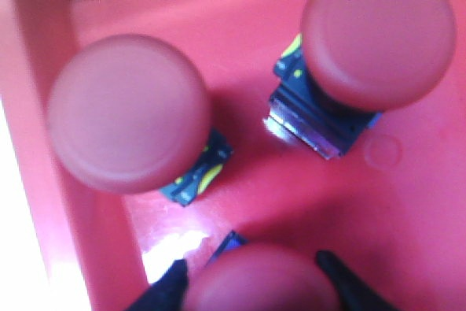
From what the wrist cam shows, up or down to be dead-on the red button at (378, 54)? -> up
Identify whether the red button at (378, 54) is left or right of the gripper in the image. -> right
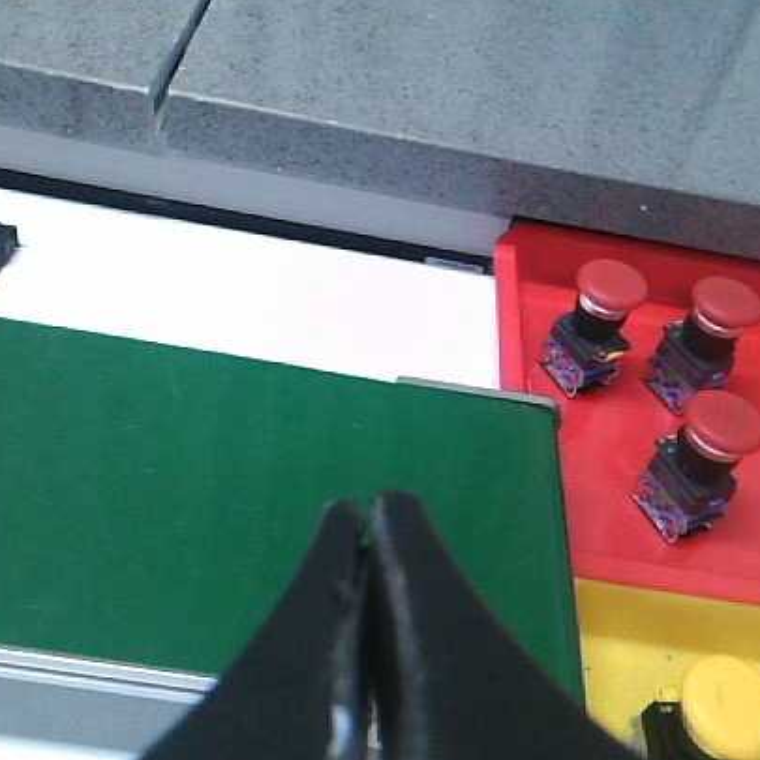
From what the wrist cam shows, up or down to be dead-on the yellow button at (732, 706)? -> down
Identify whether the yellow tray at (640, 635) is left or right of the gripper in the image. -> right
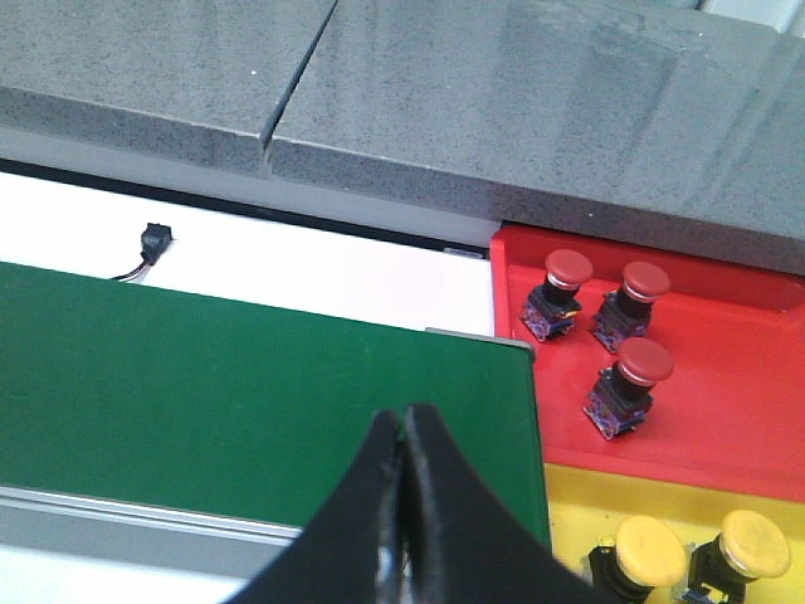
From what the wrist cam shows, up or down to be dead-on the yellow button at (649, 553)? -> down
Identify whether the red button at (644, 359) is left or right of the gripper in the image. -> right
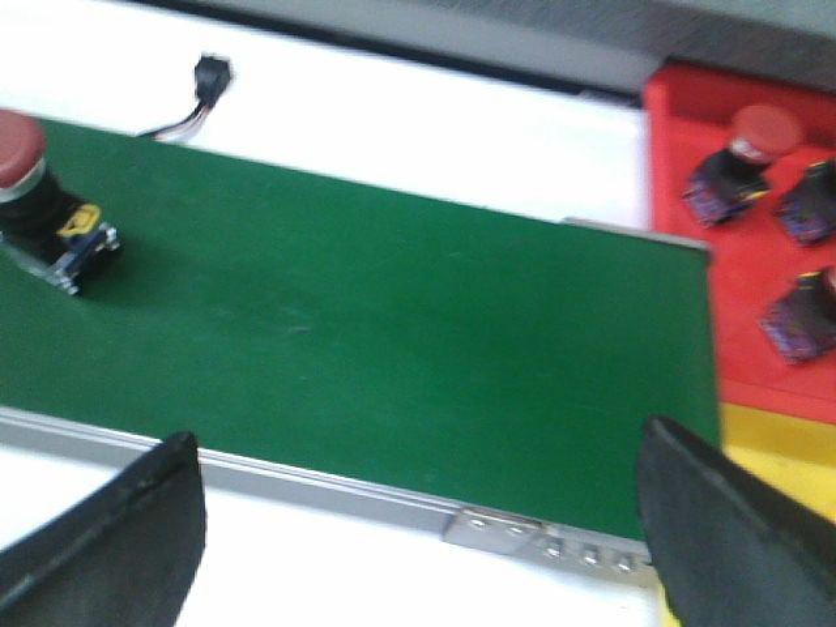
From what the wrist cam shows, up or down to be dead-on the red tray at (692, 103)? -> up
Identify whether the red tray is left or right of the gripper in the image. -> right
